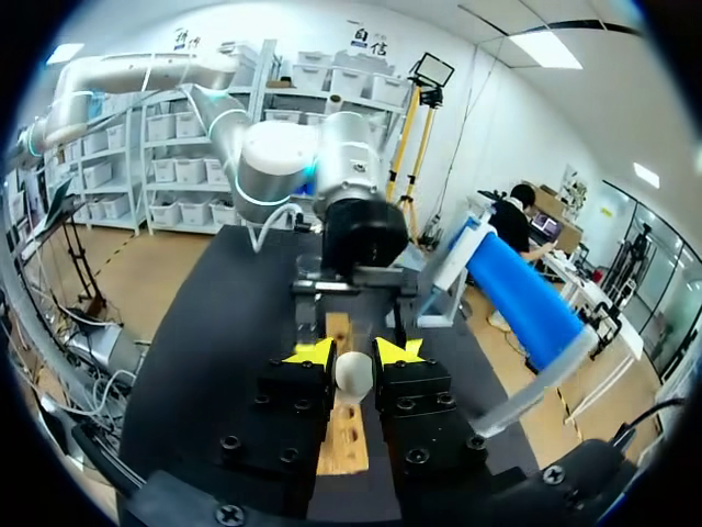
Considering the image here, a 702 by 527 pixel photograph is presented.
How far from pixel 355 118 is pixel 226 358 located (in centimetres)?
45.3

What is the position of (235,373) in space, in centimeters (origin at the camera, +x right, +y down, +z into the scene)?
(-19.6, 19.1, 30.4)

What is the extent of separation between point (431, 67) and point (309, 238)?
150.2 centimetres

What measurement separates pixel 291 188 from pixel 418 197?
7.907 ft

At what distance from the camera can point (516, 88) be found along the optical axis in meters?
1.823

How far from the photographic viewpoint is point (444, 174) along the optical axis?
7.900 ft

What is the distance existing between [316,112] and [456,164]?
5.415ft

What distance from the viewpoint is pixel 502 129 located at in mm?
2147

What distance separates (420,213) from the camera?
8.631 feet

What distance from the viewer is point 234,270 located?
1.711 ft

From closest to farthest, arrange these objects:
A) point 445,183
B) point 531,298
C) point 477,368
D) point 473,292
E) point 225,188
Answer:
point 531,298
point 477,368
point 225,188
point 473,292
point 445,183

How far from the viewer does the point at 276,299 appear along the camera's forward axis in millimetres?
476

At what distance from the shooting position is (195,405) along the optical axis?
0.757 ft

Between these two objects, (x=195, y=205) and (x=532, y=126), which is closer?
(x=195, y=205)

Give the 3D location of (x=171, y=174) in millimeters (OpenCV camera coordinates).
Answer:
(-1694, -758, 1528)

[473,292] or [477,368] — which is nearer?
[477,368]

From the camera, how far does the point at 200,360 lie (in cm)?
30.0
